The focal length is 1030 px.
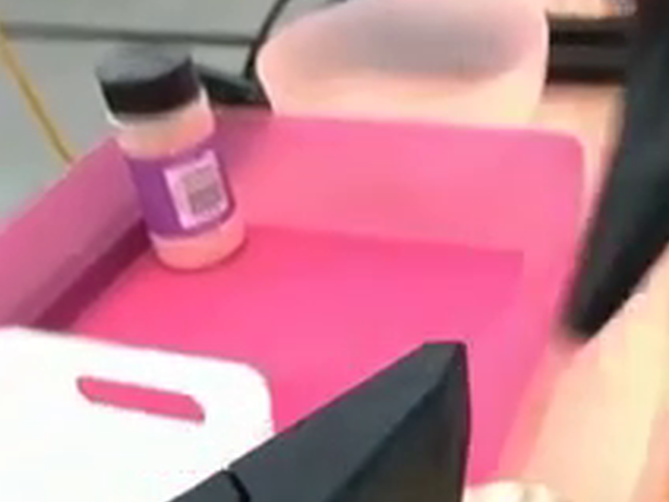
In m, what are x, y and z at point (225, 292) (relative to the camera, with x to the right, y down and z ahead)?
(-0.052, 0.020, 0.557)

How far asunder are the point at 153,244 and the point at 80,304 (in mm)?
57

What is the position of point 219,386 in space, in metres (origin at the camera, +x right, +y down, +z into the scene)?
(-0.037, 0.046, 0.377)

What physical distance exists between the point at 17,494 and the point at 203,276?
0.16 meters

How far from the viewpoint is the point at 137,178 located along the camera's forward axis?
21.69 inches

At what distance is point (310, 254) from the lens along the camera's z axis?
0.57 meters

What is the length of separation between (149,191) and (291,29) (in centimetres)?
15.6

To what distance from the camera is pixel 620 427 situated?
416 mm

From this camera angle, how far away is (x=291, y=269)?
22.05 inches

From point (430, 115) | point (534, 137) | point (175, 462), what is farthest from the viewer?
point (430, 115)

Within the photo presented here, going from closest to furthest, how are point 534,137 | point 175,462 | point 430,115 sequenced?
point 175,462 < point 534,137 < point 430,115

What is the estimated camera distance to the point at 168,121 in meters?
0.53

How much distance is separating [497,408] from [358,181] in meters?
0.19

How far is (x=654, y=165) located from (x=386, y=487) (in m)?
0.12

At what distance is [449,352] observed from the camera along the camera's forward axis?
4.05 inches

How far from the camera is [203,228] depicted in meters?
0.56

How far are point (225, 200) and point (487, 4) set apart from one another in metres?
0.22

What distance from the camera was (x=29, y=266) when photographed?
531 millimetres

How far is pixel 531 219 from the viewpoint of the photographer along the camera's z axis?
51.7 cm

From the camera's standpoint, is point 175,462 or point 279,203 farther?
point 279,203

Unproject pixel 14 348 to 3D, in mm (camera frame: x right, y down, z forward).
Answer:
(-111, 34, 413)

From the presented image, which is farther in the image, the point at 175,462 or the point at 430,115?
the point at 430,115

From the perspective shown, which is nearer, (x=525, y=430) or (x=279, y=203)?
(x=525, y=430)
